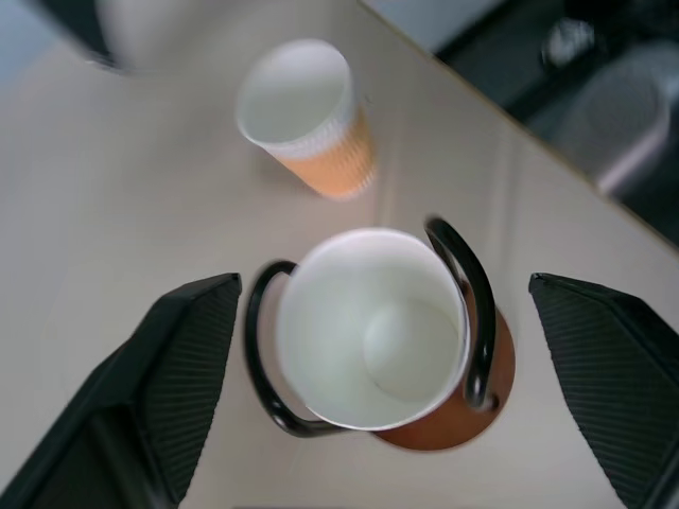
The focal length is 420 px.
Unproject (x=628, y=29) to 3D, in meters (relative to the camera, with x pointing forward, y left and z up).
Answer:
(0.862, -0.607, 0.482)

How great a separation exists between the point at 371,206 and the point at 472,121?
0.090m

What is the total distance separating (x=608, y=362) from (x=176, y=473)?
0.078m

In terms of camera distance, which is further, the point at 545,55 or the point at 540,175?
the point at 545,55

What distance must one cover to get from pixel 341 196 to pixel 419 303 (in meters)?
0.101

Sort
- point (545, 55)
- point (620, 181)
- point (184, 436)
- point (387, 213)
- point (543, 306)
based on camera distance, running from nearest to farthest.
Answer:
point (184, 436) → point (543, 306) → point (387, 213) → point (620, 181) → point (545, 55)

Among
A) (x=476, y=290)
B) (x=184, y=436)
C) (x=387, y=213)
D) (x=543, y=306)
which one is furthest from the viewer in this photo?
(x=387, y=213)

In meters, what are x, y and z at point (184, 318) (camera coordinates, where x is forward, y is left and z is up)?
(0.071, 0.027, -0.011)

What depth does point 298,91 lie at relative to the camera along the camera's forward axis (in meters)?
0.256

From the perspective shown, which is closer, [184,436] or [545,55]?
[184,436]

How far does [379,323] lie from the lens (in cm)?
25.6

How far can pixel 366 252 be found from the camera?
18.7cm

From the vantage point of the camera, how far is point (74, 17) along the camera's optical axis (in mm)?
92

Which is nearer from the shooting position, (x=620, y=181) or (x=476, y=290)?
(x=476, y=290)

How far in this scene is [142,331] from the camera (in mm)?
69

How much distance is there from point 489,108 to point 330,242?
177mm

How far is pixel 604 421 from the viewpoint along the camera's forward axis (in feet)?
0.249

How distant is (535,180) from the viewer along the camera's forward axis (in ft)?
0.849

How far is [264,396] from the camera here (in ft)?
0.524

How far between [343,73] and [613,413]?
212 mm

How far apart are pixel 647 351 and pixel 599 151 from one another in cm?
41.5

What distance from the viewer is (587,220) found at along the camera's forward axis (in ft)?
0.794

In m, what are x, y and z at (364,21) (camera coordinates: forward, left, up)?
(0.340, -0.020, 0.195)
